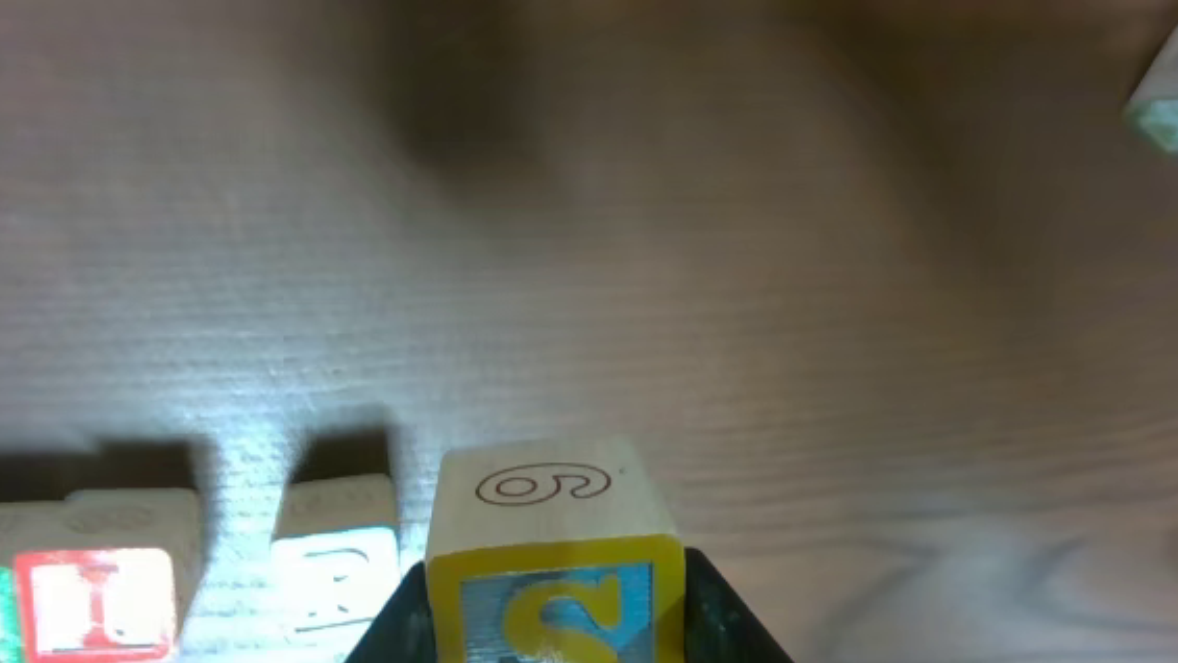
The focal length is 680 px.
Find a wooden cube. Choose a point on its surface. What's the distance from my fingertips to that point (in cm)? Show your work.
Where the fingertips would meet: at (542, 620), depth ≈ 9.5 cm
Wooden cube: at (553, 551), depth ≈ 7.8 cm
Forward = object depth - fingertip depth = 7.8 - 9.5 = -1.7 cm
Right of the fingertips ≈ 0.1 cm
Down from the fingertips ≈ -1.4 cm
Straight-line distance = √(forward² + right² + down²) = √((-1.7)² + 0.1² + (-1.4)²) = 2.2 cm
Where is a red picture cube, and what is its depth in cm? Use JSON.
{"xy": [94, 593], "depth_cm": 14.8}
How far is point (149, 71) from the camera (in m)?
0.149
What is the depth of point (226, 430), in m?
0.175
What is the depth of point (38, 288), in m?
0.155
